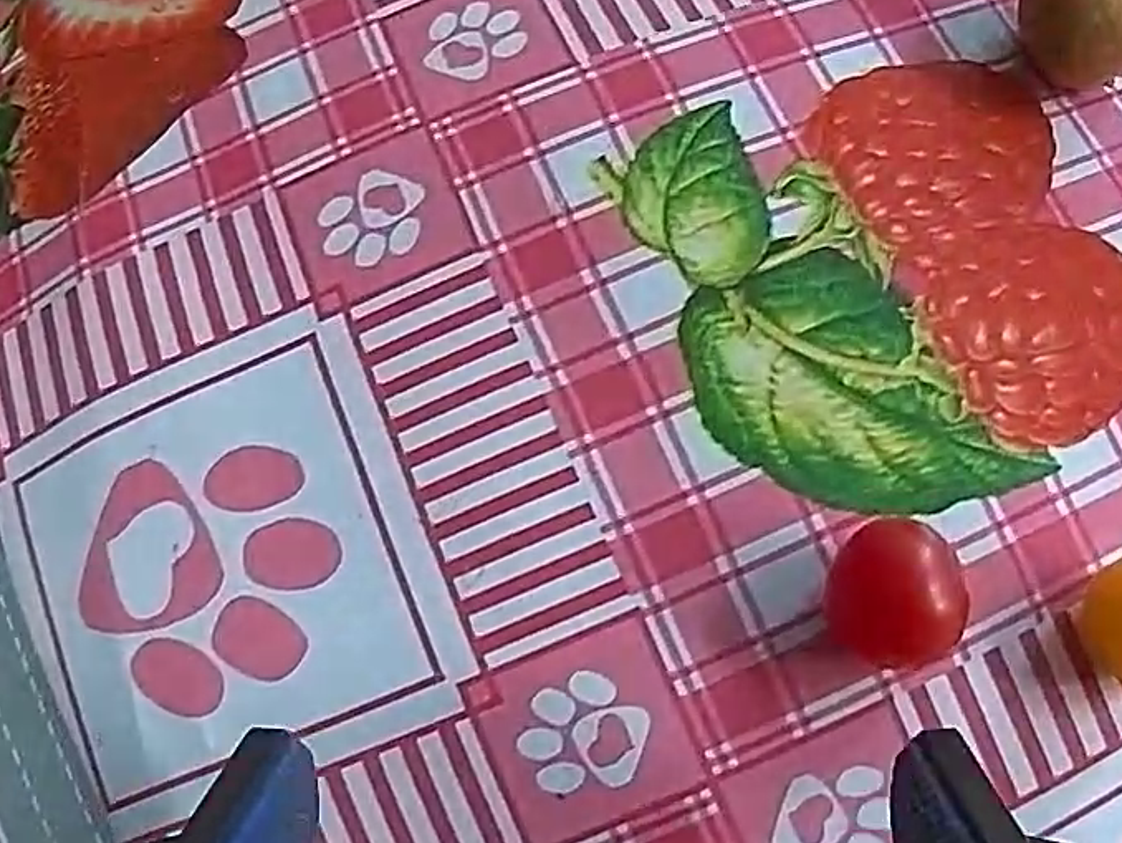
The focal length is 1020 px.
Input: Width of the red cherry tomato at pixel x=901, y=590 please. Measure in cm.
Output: ~2.0 centimeters.
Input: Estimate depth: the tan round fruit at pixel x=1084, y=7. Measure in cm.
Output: ~15.3 centimeters.
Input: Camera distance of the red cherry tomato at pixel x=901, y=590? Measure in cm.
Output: ~13.7 centimeters.
